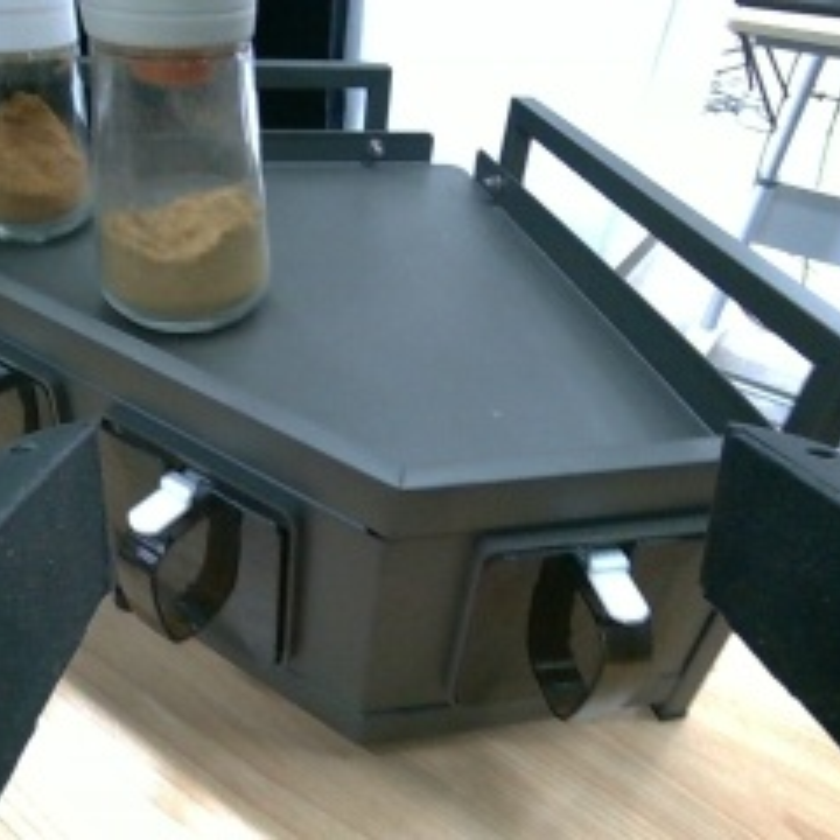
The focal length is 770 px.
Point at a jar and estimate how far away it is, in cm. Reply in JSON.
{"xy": [176, 159], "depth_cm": 22.9}
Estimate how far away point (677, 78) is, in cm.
183.4
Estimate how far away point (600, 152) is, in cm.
30.1
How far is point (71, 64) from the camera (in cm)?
28.0
